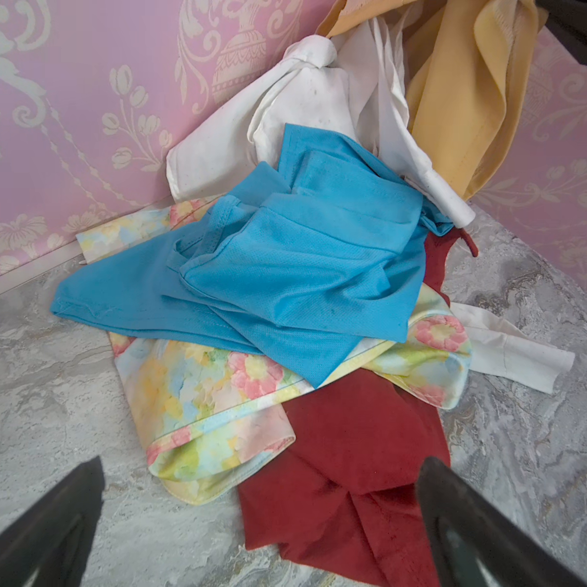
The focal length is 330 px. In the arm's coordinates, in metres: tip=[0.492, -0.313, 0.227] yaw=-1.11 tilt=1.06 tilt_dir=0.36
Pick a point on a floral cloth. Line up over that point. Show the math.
Floral cloth: pixel (207, 396)
Spot straight below the gripper: (213, 507)
Error right in the picture ~ -0.013 m
Error up in the picture ~ 0.063 m
Picture right, in the arm's axes = (cos(yaw), sin(yaw)) = (cos(-1.11), sin(-1.11)) = (0.445, -0.896)
Picture up, in the arm's axes = (-sin(yaw), cos(yaw)) = (0.896, 0.445)
Move = error right * picture right + error up * picture up = -0.013 * (0.445, -0.896) + 0.063 * (0.896, 0.445) = (0.051, 0.040) m
Goal = tip + move = (0.492, -0.313) + (0.051, 0.040) = (0.543, -0.273) m
Distance to move = sqrt(0.051**2 + 0.040**2) = 0.065 m
Already lined up (within 0.02 m)? 0.065 >= 0.02, so no
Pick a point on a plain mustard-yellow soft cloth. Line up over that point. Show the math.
Plain mustard-yellow soft cloth: pixel (467, 39)
Spot straight below the gripper: (213, 507)
Error right in the picture ~ 0.156 m
Error up in the picture ~ 0.271 m
Picture right, in the arm's axes = (cos(yaw), sin(yaw)) = (cos(-1.11), sin(-1.11)) = (0.445, -0.896)
Picture up, in the arm's axes = (-sin(yaw), cos(yaw)) = (0.896, 0.445)
Move = error right * picture right + error up * picture up = 0.156 * (0.445, -0.896) + 0.271 * (0.896, 0.445) = (0.312, -0.019) m
Goal = tip + move = (0.492, -0.313) + (0.312, -0.019) = (0.804, -0.332) m
Distance to move = sqrt(0.312**2 + (-0.019)**2) = 0.313 m
Already lined up (within 0.02 m)? 0.313 >= 0.02, so no
